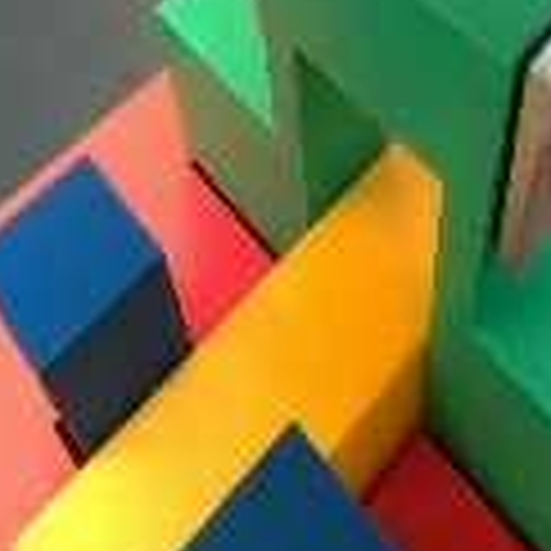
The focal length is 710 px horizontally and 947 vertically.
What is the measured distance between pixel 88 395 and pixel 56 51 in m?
0.23

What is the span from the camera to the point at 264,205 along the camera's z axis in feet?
0.67

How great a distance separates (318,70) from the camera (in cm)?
15.8

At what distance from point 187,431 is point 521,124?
90mm

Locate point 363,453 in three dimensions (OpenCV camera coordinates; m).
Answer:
(0.021, 0.032, 0.167)

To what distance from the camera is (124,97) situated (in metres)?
0.33

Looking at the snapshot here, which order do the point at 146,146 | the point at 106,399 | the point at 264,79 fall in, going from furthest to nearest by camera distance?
the point at 146,146 → the point at 264,79 → the point at 106,399

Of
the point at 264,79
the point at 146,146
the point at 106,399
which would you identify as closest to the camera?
the point at 106,399

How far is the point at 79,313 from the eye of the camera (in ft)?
0.47

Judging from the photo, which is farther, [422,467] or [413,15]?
[422,467]

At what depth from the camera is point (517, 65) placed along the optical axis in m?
0.10

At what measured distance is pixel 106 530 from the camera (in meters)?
0.15

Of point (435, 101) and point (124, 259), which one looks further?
point (124, 259)

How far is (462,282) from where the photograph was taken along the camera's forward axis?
0.14m

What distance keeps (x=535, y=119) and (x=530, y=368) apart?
49 mm

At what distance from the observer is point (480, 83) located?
107 millimetres

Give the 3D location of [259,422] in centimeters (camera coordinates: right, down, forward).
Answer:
(-0.3, 2.4, 15.8)

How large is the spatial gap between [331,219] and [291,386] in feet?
0.12

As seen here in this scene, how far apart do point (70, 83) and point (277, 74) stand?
0.20 meters

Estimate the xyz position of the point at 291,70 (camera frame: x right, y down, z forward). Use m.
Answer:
(0.004, -0.034, 0.154)

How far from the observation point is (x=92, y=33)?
0.35 meters

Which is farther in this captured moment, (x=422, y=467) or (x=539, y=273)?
(x=422, y=467)
